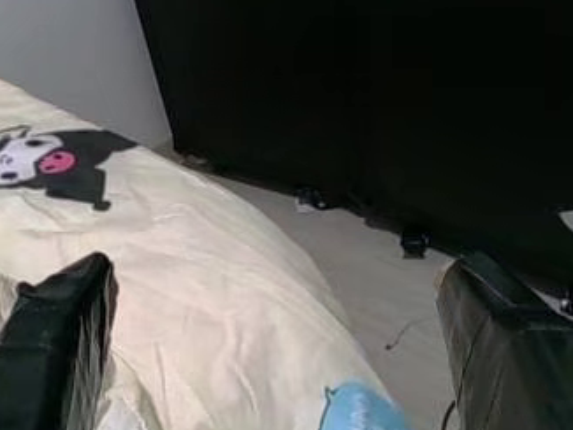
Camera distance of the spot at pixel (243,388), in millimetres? Approximately 504 millimetres.
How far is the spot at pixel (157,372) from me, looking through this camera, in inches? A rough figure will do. 20 inches from the camera.
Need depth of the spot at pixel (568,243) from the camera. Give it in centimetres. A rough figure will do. Approximately 107 centimetres.
